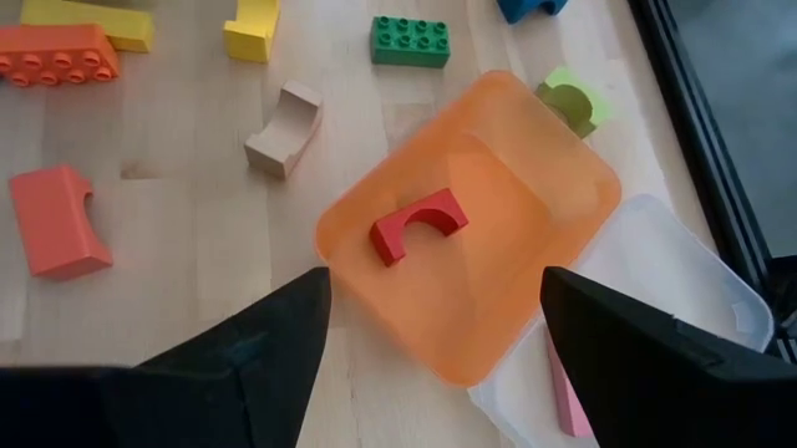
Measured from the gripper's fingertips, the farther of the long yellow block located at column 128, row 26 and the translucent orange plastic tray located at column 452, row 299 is the long yellow block.
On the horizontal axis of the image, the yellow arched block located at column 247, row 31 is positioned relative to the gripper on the left.
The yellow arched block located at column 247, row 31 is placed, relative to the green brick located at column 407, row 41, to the left in this shot.
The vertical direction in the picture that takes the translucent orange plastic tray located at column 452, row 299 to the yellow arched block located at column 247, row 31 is up.
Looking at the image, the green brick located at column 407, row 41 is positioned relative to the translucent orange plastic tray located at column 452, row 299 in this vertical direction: up.
